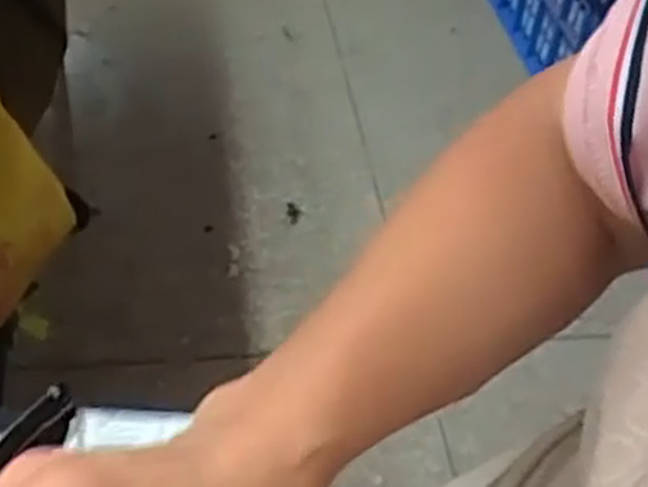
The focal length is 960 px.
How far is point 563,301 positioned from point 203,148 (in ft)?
4.229

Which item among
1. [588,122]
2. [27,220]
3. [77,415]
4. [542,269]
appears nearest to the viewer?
[77,415]

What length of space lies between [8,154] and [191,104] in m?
0.955

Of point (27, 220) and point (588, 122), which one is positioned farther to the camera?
point (27, 220)

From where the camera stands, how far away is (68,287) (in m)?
1.411

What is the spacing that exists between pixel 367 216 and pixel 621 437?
4.334ft

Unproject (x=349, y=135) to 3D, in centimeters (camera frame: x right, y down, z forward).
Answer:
(4.4, -19.7, 176.6)

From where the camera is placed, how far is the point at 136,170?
1.572 metres

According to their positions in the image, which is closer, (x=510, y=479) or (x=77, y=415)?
(x=77, y=415)

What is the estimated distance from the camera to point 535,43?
1898 millimetres

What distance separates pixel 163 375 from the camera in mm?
1423

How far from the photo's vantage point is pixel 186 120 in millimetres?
1673

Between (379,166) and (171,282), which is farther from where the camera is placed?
(379,166)

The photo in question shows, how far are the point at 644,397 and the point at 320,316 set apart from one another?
11.5cm

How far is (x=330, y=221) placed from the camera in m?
1.567

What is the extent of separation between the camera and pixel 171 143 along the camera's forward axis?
5.318 feet

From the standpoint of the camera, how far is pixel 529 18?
1910 mm

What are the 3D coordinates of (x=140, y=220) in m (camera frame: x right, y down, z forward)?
(-0.297, -0.037, 1.528)

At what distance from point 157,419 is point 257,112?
1469mm

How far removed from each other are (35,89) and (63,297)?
12.91 inches

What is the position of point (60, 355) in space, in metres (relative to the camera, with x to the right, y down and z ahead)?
(-0.386, 0.164, 1.378)

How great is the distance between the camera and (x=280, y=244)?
5.016 feet

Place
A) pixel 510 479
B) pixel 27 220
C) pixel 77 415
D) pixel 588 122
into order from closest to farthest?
1. pixel 77 415
2. pixel 588 122
3. pixel 510 479
4. pixel 27 220
